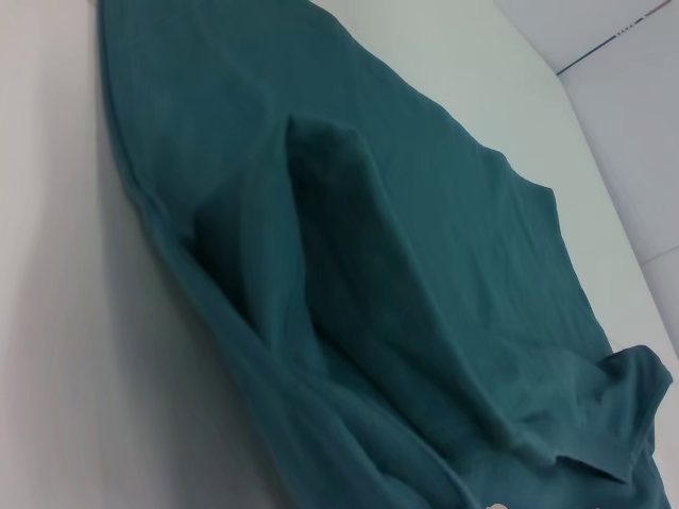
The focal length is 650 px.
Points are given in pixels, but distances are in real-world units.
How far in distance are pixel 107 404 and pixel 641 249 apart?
88.8 cm

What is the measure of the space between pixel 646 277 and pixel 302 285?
0.76 metres

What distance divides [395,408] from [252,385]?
0.09 metres

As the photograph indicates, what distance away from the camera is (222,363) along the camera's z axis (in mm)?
247

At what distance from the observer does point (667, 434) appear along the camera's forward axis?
25.57 inches

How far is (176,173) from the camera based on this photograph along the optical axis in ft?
0.90

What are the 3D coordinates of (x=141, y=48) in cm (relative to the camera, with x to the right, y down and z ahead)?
(-9.0, -9.4, 29.7)

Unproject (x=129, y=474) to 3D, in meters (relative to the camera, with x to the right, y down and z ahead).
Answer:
(-0.064, 0.067, 0.198)

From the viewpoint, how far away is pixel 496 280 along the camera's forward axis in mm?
493

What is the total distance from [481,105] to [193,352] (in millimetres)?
532

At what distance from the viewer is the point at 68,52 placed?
0.869 feet

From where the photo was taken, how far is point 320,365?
28.2 cm

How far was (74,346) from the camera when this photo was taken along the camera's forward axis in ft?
0.67

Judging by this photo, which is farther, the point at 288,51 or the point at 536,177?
the point at 536,177

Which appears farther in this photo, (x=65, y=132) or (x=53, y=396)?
(x=65, y=132)

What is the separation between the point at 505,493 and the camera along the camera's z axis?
0.34m

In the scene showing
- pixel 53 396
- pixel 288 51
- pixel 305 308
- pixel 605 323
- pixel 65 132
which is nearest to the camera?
pixel 53 396

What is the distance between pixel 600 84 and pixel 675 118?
0.491 feet

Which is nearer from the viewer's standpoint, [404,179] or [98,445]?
[98,445]

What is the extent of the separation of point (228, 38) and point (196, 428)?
0.736 feet

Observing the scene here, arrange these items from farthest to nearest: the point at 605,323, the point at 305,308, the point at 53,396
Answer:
the point at 605,323
the point at 305,308
the point at 53,396

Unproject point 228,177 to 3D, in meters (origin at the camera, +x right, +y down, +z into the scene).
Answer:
(-0.049, -0.034, 0.288)

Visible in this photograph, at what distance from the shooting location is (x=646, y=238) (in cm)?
93.4
